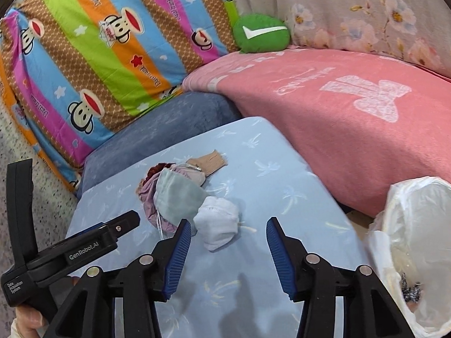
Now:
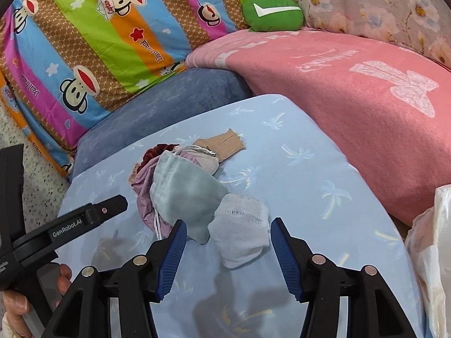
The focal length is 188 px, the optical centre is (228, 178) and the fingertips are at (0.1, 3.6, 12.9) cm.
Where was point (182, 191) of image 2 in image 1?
[176, 197]
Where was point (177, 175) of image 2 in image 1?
[173, 185]
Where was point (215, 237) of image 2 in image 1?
[198, 226]
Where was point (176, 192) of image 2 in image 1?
[172, 197]
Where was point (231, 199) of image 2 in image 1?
[209, 199]
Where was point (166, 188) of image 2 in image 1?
[165, 195]
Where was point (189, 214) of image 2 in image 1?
[182, 212]
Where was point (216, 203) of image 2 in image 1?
[201, 204]
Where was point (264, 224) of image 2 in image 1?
[233, 217]
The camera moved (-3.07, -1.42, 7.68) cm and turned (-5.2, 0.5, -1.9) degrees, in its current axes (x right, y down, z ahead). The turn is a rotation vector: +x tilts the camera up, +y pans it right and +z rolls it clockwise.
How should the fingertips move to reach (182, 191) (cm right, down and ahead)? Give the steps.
Same point in image 1: (176, 197)
Lens distortion: small
With the camera's turn undone = (176, 197) rotated by (5.2, -0.5, 1.9) degrees = (174, 178)
Disparity in y = 178 - 191 = -13 px
Pixels from centre = 178 - 178 = 0 px
Depth = (focal length · move down - pixels from centre · move ahead) / disparity = (188 · (-1.42) - 0 · 7.68) / (-13) = (-266.96 - 0) / (-13) = -266.96 / (-13) = 20.5 cm
Right of the camera ≈ -5.2 cm
Down from the camera ≈ 1.5 cm
From the fingertips = (right, down, depth) - fingertips = (-5.2, 1.5, 20.5) - (0.1, 3.6, 12.9) = (-5.3, -2.1, 7.6) cm
Between the fingers? no
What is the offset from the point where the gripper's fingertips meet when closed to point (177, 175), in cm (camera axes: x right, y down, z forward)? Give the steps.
Same point in image 1: (173, 185)
Lens distortion: small
With the camera's turn undone = (173, 185) rotated by (5.2, -0.5, 1.9) degrees = (171, 166)
Disparity in y = 166 - 175 = -9 px, too small to triangulate
Estimated depth ≈ 20.8 cm
Right of the camera ≈ -5.9 cm
Down from the camera ≈ -0.3 cm
From the fingertips = (right, down, depth) - fingertips = (-5.9, -0.3, 20.8) - (0.1, 3.6, 12.9) = (-6.0, -3.9, 7.9) cm
Between the fingers? no
